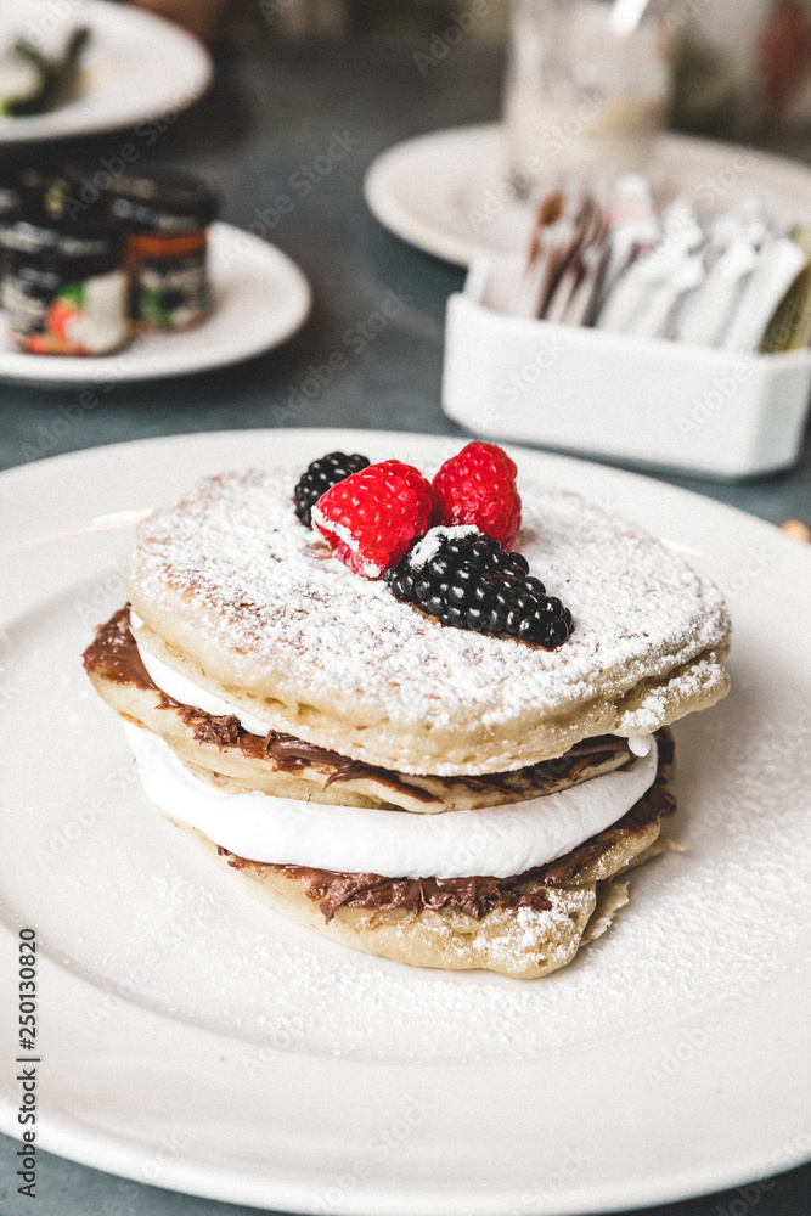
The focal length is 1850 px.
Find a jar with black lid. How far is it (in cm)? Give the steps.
Location: (165, 246)
Endpoints: (158, 169), (174, 328)
Size in the image = √((174 − 158)² + (328 − 169)²) = 160 px
Real size ≈ 4.7 cm
Distance = focal length × real size ÷ size in the image = 1850 × 4.7 ÷ 160 = 54.3 cm
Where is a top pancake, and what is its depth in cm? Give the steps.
Location: (416, 663)
Endpoints: (129, 595), (722, 668)
Size in the image = √((722 − 129)² + (668 − 595)²) = 597 px
Real size ≈ 11.0 cm
Distance = focal length × real size ÷ size in the image = 1850 × 11.0 ÷ 597 = 34.1 cm
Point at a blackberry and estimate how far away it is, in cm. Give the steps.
Location: (478, 587)
Endpoints: (405, 556), (573, 626)
Size in the image = √((573 − 405)² + (626 − 556)²) = 182 px
Real size ≈ 3.3 cm
Distance = focal length × real size ÷ size in the image = 1850 × 3.3 ÷ 182 = 33.5 cm
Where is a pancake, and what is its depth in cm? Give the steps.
Location: (411, 727)
Endpoints: (85, 654), (664, 781)
Size in the image = √((664 − 85)² + (781 − 654)²) = 593 px
Real size ≈ 11.0 cm
Distance = focal length × real size ÷ size in the image = 1850 × 11.0 ÷ 593 = 34.3 cm
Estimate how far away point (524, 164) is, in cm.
69.3
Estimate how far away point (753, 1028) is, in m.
0.317
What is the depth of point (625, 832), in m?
0.355
